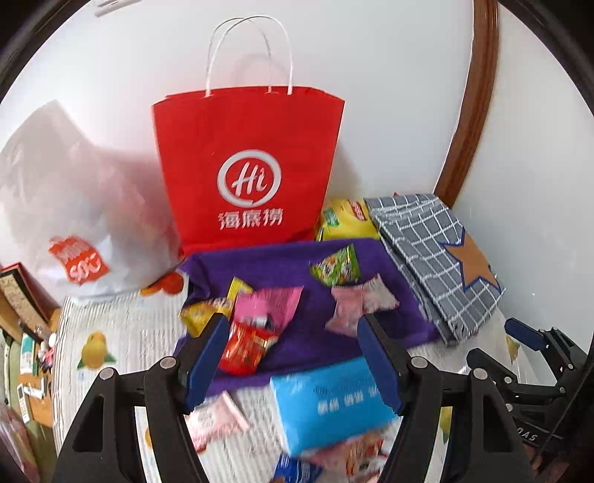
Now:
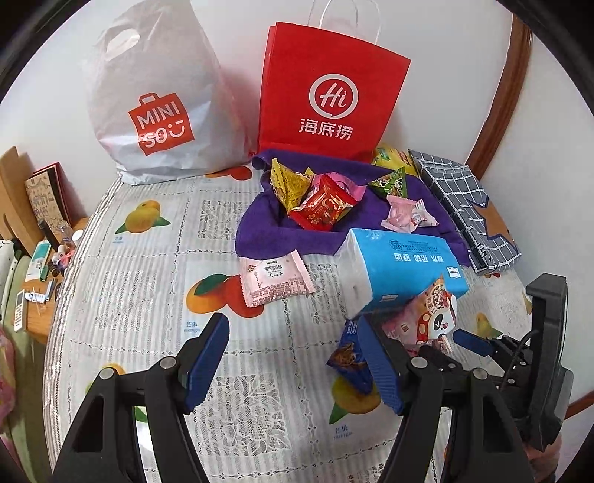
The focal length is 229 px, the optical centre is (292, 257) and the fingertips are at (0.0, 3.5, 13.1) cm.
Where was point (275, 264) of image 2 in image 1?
[207, 413]
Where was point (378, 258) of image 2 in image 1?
[298, 418]
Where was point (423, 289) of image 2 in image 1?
[352, 435]
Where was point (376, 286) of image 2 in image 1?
[295, 447]
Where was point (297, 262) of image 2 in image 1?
[229, 404]
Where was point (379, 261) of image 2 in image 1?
[300, 420]
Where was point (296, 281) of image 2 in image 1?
[228, 425]
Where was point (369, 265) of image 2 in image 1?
[287, 426]
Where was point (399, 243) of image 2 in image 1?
[326, 388]
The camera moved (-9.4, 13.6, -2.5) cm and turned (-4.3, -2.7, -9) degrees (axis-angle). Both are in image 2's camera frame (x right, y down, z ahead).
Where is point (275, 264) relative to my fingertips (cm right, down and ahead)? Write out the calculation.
Match in image 1: (207, 413)
Lens distortion: too large to triangulate
Estimated depth ≈ 24.1 cm
Right of the camera = (x - centre x) * depth / focal length = (275 - 292) * 24.1 / 229 = -1.8 cm
Down from the camera = (y - centre y) * depth / focal length = (264 - 257) * 24.1 / 229 = 0.7 cm
Offset = (right, down, depth) - fingertips = (-1.8, 0.7, 24.1) - (0.0, 3.5, 13.1) = (-1.8, -2.8, 11.0) cm
Between the fingers? no
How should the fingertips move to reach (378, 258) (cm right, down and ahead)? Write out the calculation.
Match in image 1: (298, 418)
Lens distortion: too large to triangulate
Estimated depth ≈ 21.8 cm
Right of the camera ≈ 8.6 cm
Down from the camera ≈ 0.1 cm
Offset = (right, down, depth) - fingertips = (8.6, 0.1, 21.8) - (0.0, 3.5, 13.1) = (8.6, -3.4, 8.7) cm
Between the fingers? no
